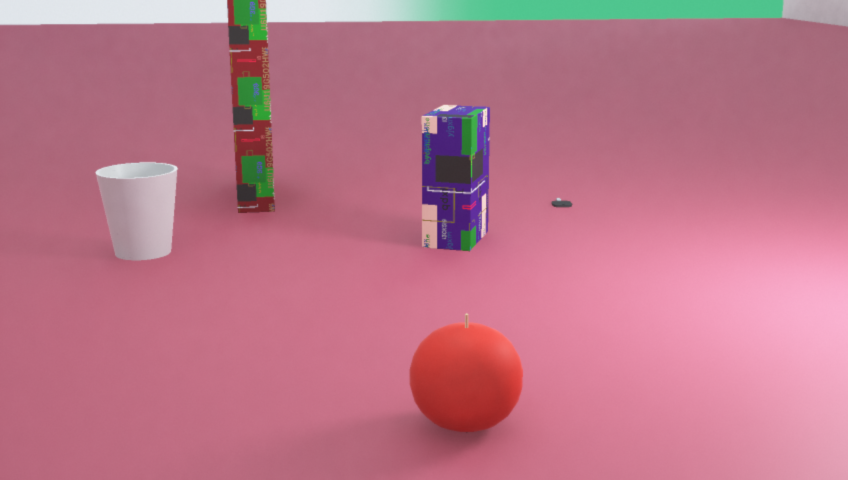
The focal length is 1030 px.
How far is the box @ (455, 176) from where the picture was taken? Approximately 1.196 m
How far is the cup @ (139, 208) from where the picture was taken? Approximately 1.159 m
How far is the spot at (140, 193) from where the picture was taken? Approximately 1.153 m
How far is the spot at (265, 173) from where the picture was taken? Approximately 1.390 m
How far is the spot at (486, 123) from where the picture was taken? Approximately 1.247 m
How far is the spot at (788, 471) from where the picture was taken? Approximately 0.697 m
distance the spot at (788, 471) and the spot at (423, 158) Approximately 0.617 m
